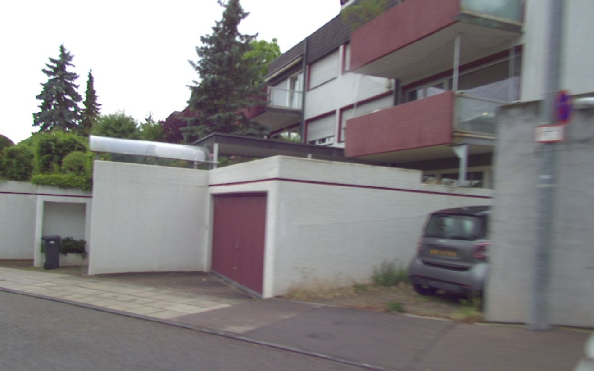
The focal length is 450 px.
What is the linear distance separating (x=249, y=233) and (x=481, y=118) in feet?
19.5

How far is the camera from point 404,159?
14.6 meters

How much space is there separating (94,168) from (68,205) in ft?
9.88

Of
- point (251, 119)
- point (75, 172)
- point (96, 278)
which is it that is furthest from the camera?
point (251, 119)

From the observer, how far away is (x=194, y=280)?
10.3m

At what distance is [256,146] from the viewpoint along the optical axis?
13517mm

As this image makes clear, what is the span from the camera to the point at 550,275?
556 centimetres

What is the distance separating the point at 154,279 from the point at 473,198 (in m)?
7.34

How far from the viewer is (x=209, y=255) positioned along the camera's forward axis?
472 inches

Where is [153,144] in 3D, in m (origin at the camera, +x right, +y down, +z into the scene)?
(-4.05, -1.13, 12.44)

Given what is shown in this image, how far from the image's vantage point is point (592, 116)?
5802 millimetres

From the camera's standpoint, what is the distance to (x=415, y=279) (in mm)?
7845

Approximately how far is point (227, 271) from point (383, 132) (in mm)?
5610

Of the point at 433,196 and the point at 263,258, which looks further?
the point at 433,196

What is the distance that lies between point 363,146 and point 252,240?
530cm

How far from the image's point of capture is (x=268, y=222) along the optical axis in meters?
9.01

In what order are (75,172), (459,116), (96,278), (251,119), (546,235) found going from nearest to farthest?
(546,235) < (96,278) < (459,116) < (75,172) < (251,119)

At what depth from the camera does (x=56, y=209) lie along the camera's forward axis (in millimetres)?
13085

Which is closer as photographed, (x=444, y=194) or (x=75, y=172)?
(x=444, y=194)

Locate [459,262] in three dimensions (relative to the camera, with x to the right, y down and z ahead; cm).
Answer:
(245, 115, 715)

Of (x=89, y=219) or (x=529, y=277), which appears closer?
(x=529, y=277)

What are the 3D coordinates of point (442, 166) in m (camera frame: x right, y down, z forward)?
(4.10, -0.51, 13.45)

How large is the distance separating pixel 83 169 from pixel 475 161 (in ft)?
37.3
